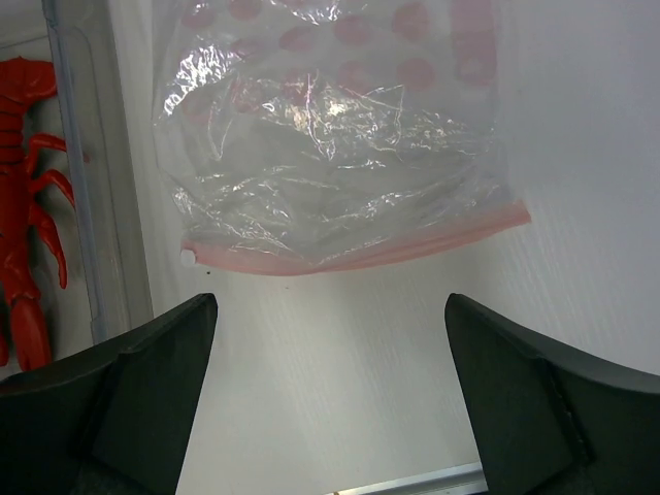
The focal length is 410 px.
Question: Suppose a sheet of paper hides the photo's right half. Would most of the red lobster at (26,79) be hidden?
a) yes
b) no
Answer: b) no

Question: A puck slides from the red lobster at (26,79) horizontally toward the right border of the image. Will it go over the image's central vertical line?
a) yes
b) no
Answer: a) yes

